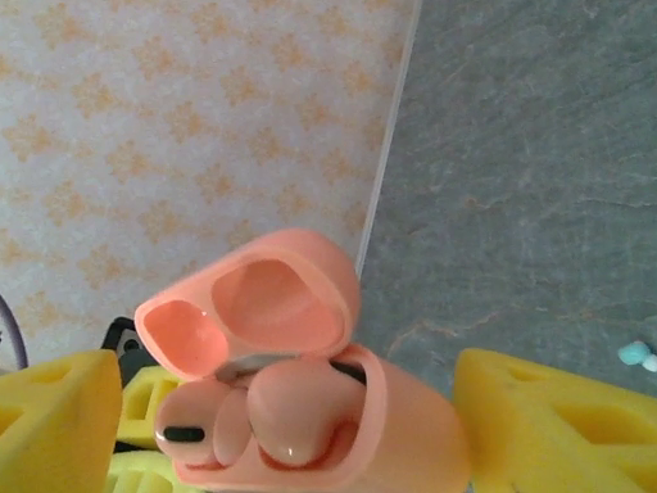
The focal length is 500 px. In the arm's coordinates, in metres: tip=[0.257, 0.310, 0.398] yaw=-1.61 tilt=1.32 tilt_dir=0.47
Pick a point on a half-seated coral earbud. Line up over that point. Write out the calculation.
Half-seated coral earbud: at (300, 398)
Spot straight below the gripper: (287, 372)
Offset right in the image ≈ 0.014 m
Offset up in the image ≈ -0.007 m
Image right, in the arm's axes = (cos(yaw), sin(yaw)) = (cos(-1.61), sin(-1.61)) = (-0.039, -0.999)
Image up, in the arm's axes = (-sin(yaw), cos(yaw)) = (0.999, -0.039)
Move = offset right × image right + offset up × image up = 0.014 × (-0.039, -0.999) + (-0.007) × (0.999, -0.039) = (-0.008, -0.014) m
New position = tip + move = (0.257, 0.310) + (-0.008, -0.014) = (0.249, 0.296) m
Length of the move = √((-0.008)² + (-0.014)²) = 0.016 m
Lined up before moving (within 0.02 m)? 0.016 < 0.02, so yes
